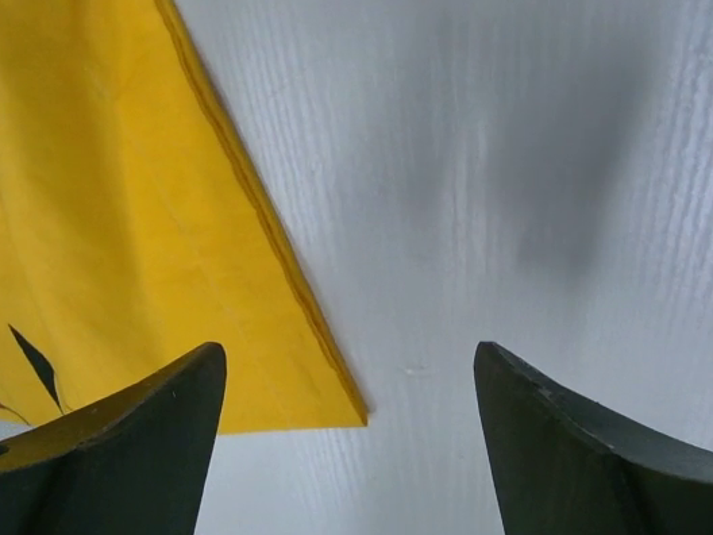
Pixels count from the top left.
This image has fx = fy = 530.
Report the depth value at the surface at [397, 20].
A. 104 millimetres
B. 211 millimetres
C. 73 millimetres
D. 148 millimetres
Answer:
D
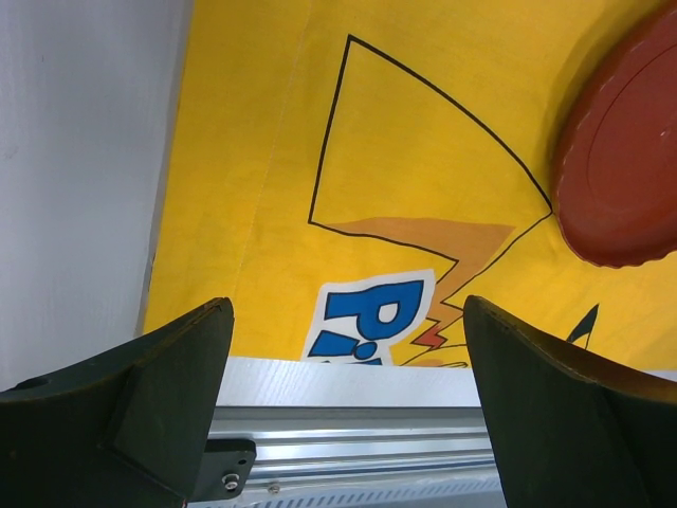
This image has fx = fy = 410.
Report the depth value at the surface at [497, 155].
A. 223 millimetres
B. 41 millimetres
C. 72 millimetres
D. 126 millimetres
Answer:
A
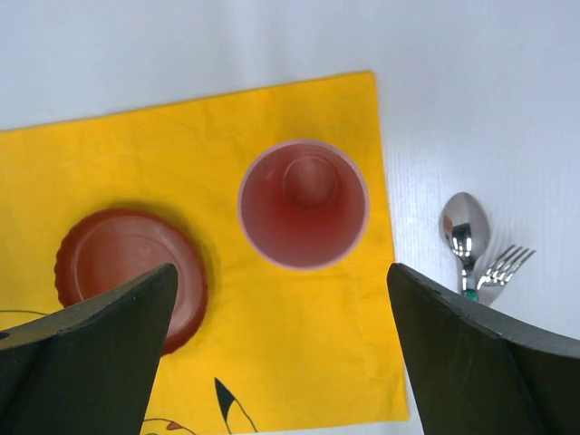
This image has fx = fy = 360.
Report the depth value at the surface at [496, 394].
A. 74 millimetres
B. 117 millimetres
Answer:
A
